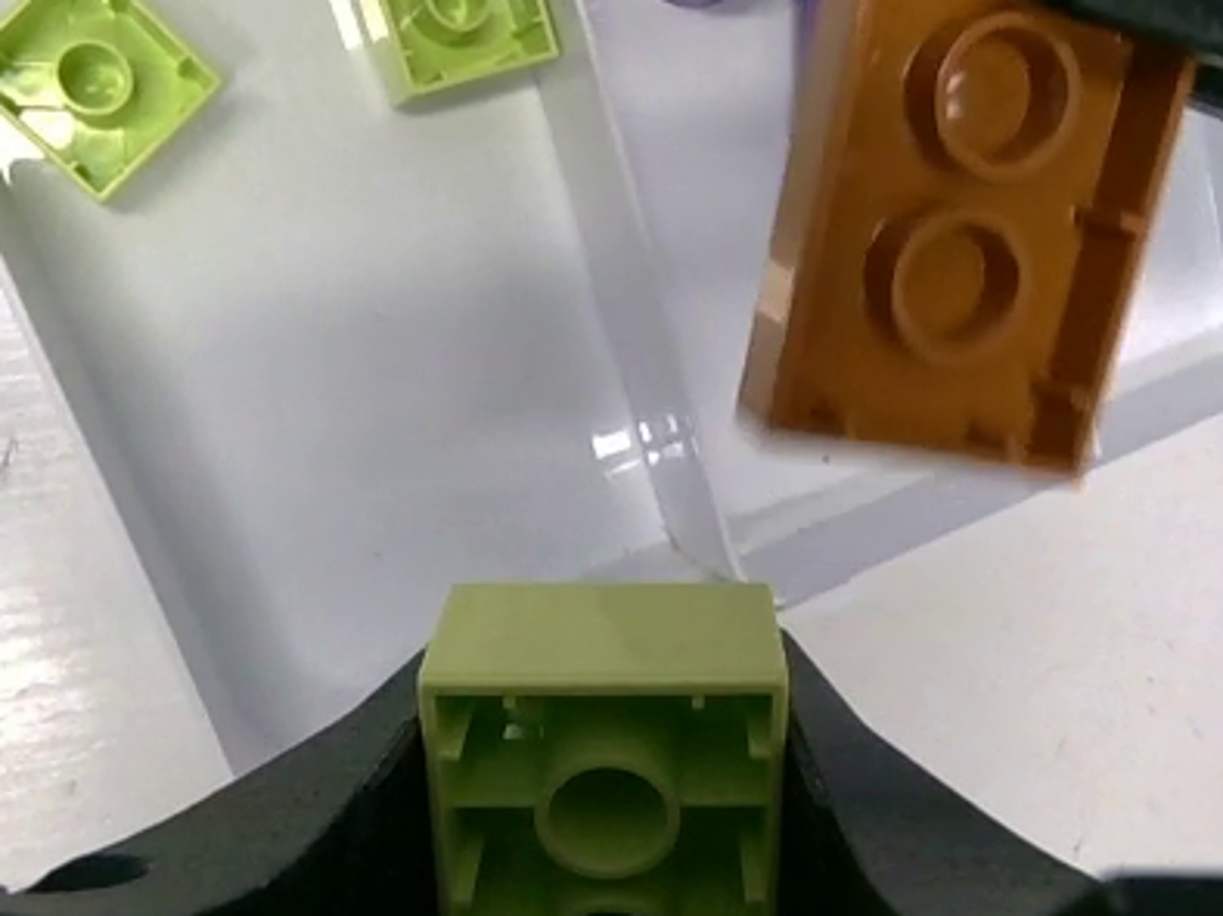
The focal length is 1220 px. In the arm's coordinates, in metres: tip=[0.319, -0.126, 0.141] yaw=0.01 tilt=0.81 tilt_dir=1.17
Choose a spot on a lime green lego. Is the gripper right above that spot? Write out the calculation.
Lime green lego: pixel (603, 833)
Spot straight below the gripper: (421, 494)
Offset right in the image: about -0.014 m (measured parallel to the ground, though from here the point appears right of the landing spot)
Offset up in the image: about -0.008 m
Image right, in the arm's axes = (cos(yaw), sin(yaw)) = (cos(0.01), sin(0.01)) = (1.000, 0.010)
Image up, in the arm's axes = (-sin(yaw), cos(yaw)) = (-0.010, 1.000)
Move = offset right * image right + offset up * image up = -0.014 * (1.000, 0.010) + (-0.008) * (-0.010, 1.000) = (-0.014, -0.008) m
Target = tip + move = (0.319, -0.126) + (-0.014, -0.008) = (0.305, -0.134) m
Length of the move = sqrt((-0.014)^2 + (-0.008)^2) = 0.016 m
Lined up (within 0.02 m)? 0.016 < 0.02, so yes
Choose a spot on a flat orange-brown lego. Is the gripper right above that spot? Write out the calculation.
Flat orange-brown lego: pixel (970, 119)
Spot straight below the gripper: (421, 494)
Offset right in the image: about 0.015 m
Offset up in the image: about 0.056 m
Image right, in the arm's axes = (cos(yaw), sin(yaw)) = (cos(0.01), sin(0.01)) = (1.000, 0.010)
Image up, in the arm's axes = (-sin(yaw), cos(yaw)) = (-0.010, 1.000)
Move = offset right * image right + offset up * image up = 0.015 * (1.000, 0.010) + 0.056 * (-0.010, 1.000) = (0.014, 0.056) m
Target = tip + move = (0.319, -0.126) + (0.014, 0.056) = (0.333, -0.070) m
Length of the move = sqrt(0.014^2 + 0.056^2) = 0.058 m
Lined up (within 0.02 m)? 0.058 >= 0.02, so no
